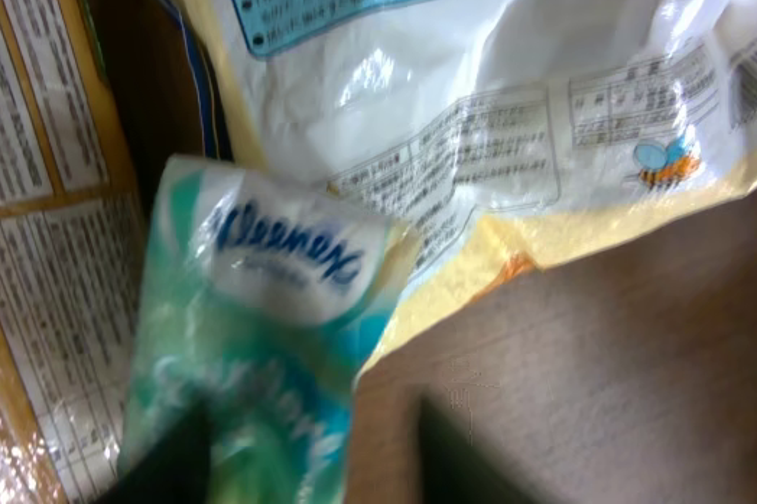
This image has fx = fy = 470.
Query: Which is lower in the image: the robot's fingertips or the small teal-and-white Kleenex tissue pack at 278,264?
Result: the robot's fingertips
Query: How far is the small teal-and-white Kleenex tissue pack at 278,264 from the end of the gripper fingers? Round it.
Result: 0.03 m
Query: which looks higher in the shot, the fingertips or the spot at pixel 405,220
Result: the spot at pixel 405,220
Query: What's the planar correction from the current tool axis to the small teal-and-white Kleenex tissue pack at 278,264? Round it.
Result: 0.01 m left, 0.03 m up
